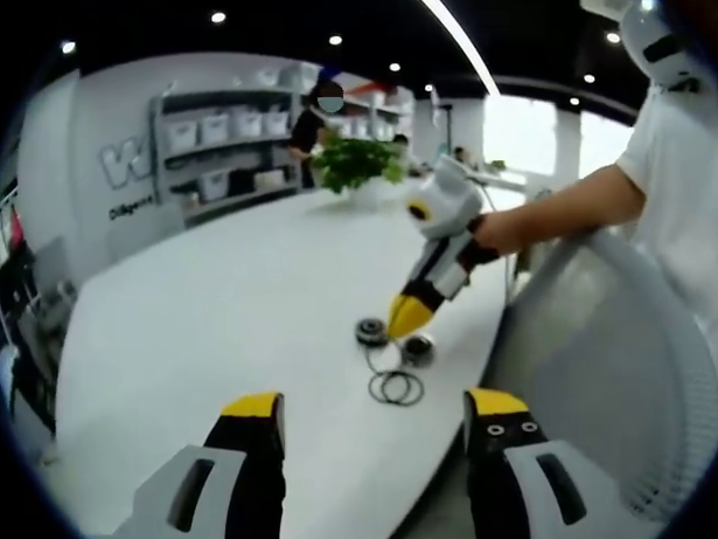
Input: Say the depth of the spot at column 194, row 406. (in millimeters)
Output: 206 mm
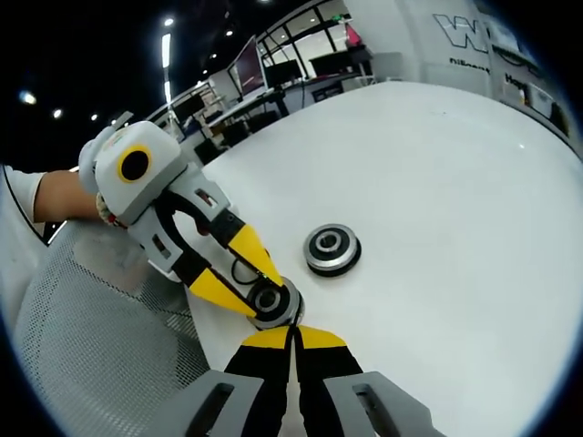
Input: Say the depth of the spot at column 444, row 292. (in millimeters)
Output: 99 mm
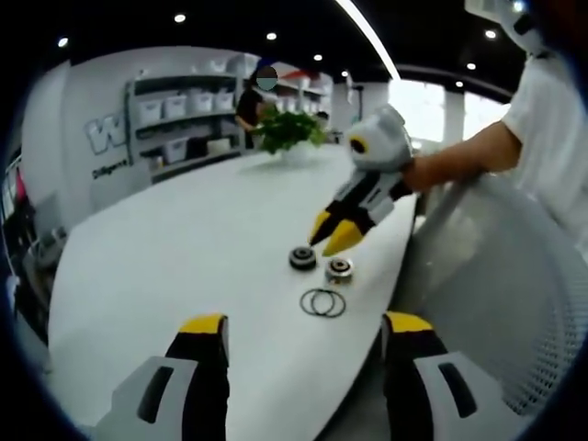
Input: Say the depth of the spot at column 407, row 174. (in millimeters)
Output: 236 mm
